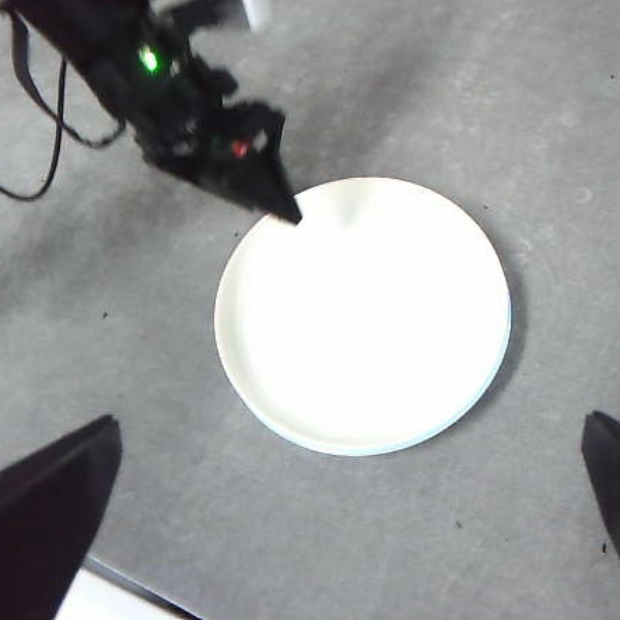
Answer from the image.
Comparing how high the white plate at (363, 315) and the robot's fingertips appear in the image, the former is higher.
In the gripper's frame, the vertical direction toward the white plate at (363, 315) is down.
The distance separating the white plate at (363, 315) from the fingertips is 13 in.
